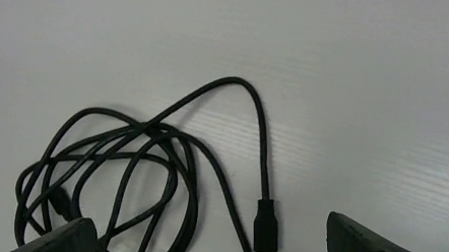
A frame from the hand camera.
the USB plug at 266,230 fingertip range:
13 centimeters
